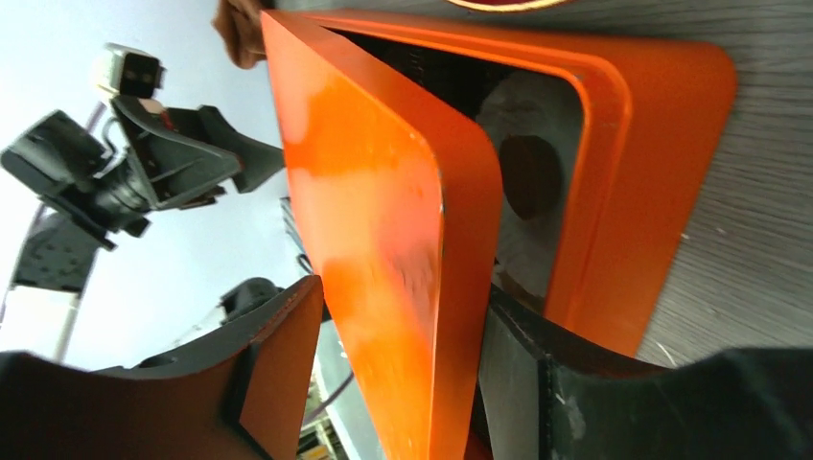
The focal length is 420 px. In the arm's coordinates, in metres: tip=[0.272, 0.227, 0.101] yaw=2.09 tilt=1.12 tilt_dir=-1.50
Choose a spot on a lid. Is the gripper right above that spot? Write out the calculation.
Lid: pixel (384, 240)
Where the gripper would land: (392, 285)
Gap right in the picture ≈ 0.006 m
Gap up in the picture ≈ 0.023 m
Picture right, in the arm's axes = (cos(yaw), sin(yaw)) = (cos(2.09), sin(2.09)) = (-0.496, 0.868)
Picture up, in the arm's axes = (-sin(yaw), cos(yaw)) = (-0.868, -0.496)
Move = gap right * picture right + gap up * picture up = 0.006 * (-0.496, 0.868) + 0.023 * (-0.868, -0.496) = (-0.023, -0.006) m
Goal = tip + move = (0.272, 0.227) + (-0.023, -0.006) = (0.249, 0.221) m
Length of the move = sqrt((-0.023)^2 + (-0.006)^2) = 0.024 m
Lined up (within 0.02 m)? 0.024 >= 0.02, so no
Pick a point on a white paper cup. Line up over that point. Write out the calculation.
White paper cup: pixel (522, 105)
Where the gripper would land: (392, 285)
Gap right in the picture ≈ -0.029 m, ignoring height (the point only appears right of the landing spot because of the viewpoint)
Gap up in the picture ≈ 0.052 m
Picture right, in the arm's axes = (cos(yaw), sin(yaw)) = (cos(2.09), sin(2.09)) = (-0.496, 0.868)
Picture up, in the arm's axes = (-sin(yaw), cos(yaw)) = (-0.868, -0.496)
Move = gap right * picture right + gap up * picture up = -0.029 * (-0.496, 0.868) + 0.052 * (-0.868, -0.496) = (-0.031, -0.051) m
Goal = tip + move = (0.272, 0.227) + (-0.031, -0.051) = (0.241, 0.176) m
Length of the move = sqrt((-0.031)^2 + (-0.051)^2) = 0.060 m
Already lined up (within 0.02 m)? 0.060 >= 0.02, so no
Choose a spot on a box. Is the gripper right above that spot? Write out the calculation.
Box: pixel (671, 145)
Where the gripper would land: (392, 285)
Gap right in the picture ≈ 0.049 m
Gap up in the picture ≈ 0.055 m
Picture right, in the arm's axes = (cos(yaw), sin(yaw)) = (cos(2.09), sin(2.09)) = (-0.496, 0.868)
Picture up, in the arm's axes = (-sin(yaw), cos(yaw)) = (-0.868, -0.496)
Move = gap right * picture right + gap up * picture up = 0.049 * (-0.496, 0.868) + 0.055 * (-0.868, -0.496) = (-0.072, 0.015) m
Goal = tip + move = (0.272, 0.227) + (-0.072, 0.015) = (0.200, 0.242) m
Length of the move = sqrt((-0.072)^2 + 0.015^2) = 0.074 m
Lined up (within 0.02 m)? 0.074 >= 0.02, so no
